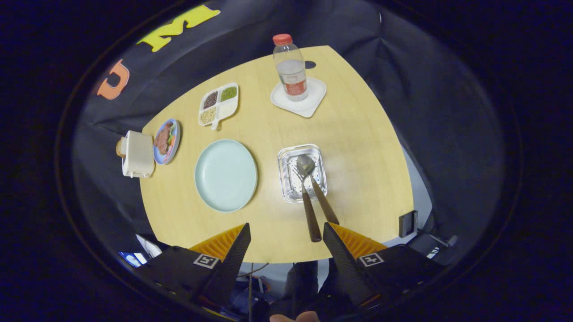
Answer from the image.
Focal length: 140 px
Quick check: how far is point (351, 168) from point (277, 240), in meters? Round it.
Point (351, 168) and point (277, 240) sit about 0.26 m from each other.

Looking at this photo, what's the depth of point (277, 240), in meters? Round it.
The z-distance from the camera to point (277, 240) is 0.30 m.

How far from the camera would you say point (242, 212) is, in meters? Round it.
The photo places point (242, 212) at a depth of 0.33 m.

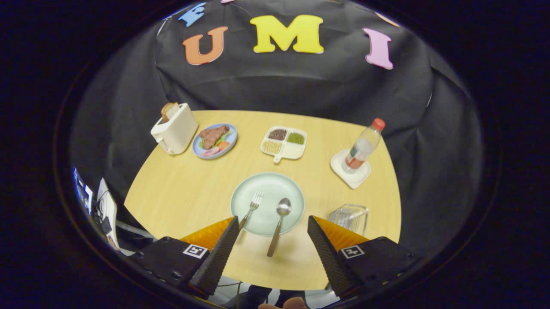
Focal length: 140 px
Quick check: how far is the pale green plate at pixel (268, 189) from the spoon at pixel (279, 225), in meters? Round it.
The pale green plate at pixel (268, 189) and the spoon at pixel (279, 225) sit about 0.13 m from each other.

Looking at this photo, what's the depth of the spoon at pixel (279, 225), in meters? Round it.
The z-distance from the camera to the spoon at pixel (279, 225) is 0.31 m.

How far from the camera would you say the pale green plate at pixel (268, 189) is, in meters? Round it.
The photo places the pale green plate at pixel (268, 189) at a depth of 0.39 m.

